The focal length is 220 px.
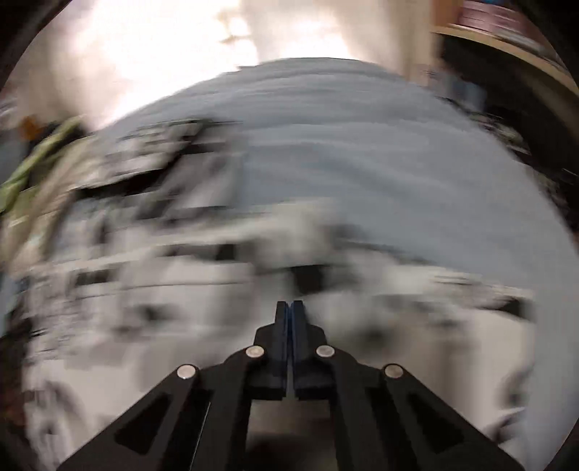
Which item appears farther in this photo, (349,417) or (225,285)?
(225,285)

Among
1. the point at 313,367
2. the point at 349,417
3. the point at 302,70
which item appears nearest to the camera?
the point at 349,417

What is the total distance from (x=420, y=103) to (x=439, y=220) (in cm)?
32.0

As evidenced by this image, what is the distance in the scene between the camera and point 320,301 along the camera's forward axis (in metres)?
0.12

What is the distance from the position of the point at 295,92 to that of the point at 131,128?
1.890 feet

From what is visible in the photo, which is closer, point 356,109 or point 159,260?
point 159,260

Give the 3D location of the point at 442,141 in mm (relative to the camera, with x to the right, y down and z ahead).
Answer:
(207, -145, 224)

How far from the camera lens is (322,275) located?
13.1 centimetres

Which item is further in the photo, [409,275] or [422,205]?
[422,205]

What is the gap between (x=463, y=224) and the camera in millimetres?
148

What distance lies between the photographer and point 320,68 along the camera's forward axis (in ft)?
1.69

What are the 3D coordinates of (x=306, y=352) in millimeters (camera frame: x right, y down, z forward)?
(6, 39, 78)

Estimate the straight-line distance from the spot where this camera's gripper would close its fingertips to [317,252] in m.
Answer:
0.04

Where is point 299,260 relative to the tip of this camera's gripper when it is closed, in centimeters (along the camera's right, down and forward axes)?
(0.5, -2.9, 0.9)

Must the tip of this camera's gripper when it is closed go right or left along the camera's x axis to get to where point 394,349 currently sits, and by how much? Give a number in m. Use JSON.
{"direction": "right", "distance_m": 0.053}

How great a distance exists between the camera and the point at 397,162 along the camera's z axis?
0.21 m

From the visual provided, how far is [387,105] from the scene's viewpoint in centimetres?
30.0

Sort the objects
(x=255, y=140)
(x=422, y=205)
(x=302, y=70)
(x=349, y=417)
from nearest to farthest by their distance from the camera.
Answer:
(x=349, y=417)
(x=422, y=205)
(x=255, y=140)
(x=302, y=70)

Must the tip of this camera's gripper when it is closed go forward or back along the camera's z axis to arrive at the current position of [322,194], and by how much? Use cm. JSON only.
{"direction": "forward", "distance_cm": 6.3}

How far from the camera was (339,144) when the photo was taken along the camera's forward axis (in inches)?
9.43

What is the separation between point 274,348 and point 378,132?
0.924 ft

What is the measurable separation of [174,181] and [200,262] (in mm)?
130

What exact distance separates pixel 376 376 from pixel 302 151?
0.769 ft

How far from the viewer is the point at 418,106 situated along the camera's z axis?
11.63 inches

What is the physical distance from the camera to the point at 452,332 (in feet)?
0.32

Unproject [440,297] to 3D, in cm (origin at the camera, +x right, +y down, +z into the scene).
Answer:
(9.3, 3.0, 11.3)

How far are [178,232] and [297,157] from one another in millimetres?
148
